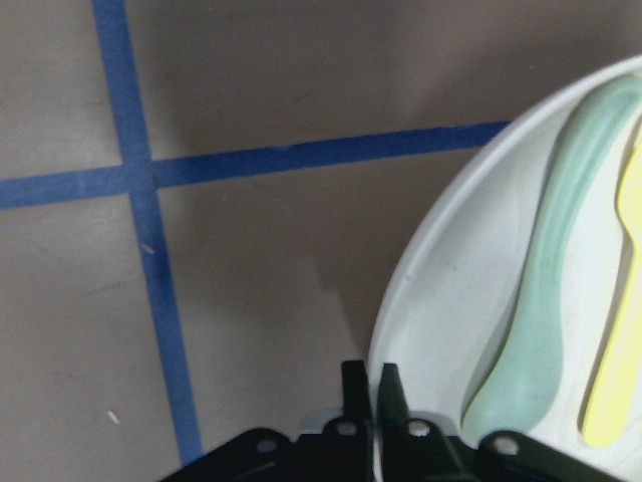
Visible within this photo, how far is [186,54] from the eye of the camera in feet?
0.528

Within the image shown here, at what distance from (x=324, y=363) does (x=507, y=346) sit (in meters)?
0.077

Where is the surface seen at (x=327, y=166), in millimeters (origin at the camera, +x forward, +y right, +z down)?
(183, 1, -29)

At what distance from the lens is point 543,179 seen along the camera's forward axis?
16.6 cm

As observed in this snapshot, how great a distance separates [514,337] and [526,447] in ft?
0.273

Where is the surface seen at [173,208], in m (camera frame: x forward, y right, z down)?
(0.172, -0.057, -0.012)

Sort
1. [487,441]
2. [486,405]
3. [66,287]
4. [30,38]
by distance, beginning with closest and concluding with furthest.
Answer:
[487,441] → [30,38] → [66,287] → [486,405]

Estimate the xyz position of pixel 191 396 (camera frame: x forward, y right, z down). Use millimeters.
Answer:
(193, -56, 65)

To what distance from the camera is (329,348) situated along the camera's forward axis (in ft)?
0.674

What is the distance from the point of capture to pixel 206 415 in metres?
0.197

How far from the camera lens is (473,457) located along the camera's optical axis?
109 mm

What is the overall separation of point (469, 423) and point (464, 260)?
74 millimetres

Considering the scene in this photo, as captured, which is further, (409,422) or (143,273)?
(143,273)

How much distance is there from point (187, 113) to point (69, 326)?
9.1 cm

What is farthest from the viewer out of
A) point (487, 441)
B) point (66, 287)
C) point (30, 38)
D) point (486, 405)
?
point (486, 405)

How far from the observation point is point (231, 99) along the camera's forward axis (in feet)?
0.551

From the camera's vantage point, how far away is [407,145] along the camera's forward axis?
0.626ft

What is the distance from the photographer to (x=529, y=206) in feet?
0.550

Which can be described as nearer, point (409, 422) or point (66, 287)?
point (409, 422)

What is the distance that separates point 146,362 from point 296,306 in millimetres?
63

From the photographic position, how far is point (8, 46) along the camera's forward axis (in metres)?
0.148

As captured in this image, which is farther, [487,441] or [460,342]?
[460,342]

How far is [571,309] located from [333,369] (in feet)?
0.335
